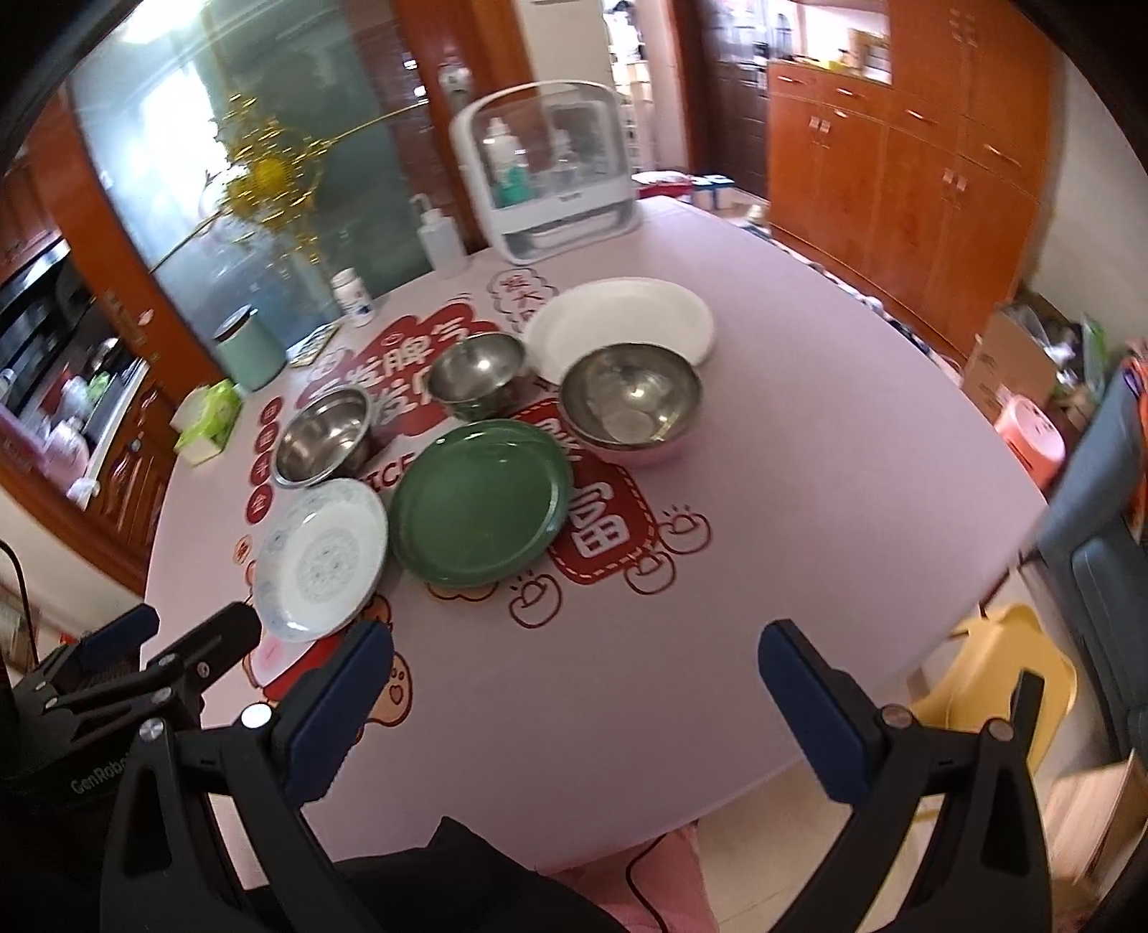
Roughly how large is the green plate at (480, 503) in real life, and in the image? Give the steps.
Actual size: about 17.3 cm
Edges: (423, 578), (538, 428)
Size in the image = sqrt((538 - 423)^2 + (578 - 428)^2) = 189 px
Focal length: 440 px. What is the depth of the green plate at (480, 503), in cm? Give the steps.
Distance = focal length * actual size / size in the image = 440 * 17.3 / 189 = 40.3 cm
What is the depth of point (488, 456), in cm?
41.8
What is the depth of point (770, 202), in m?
1.789
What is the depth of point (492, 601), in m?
0.346
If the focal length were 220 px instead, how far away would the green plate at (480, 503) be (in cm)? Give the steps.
Distance = focal length * actual size / size in the image = 220 * 17.3 / 189 = 20.1 cm
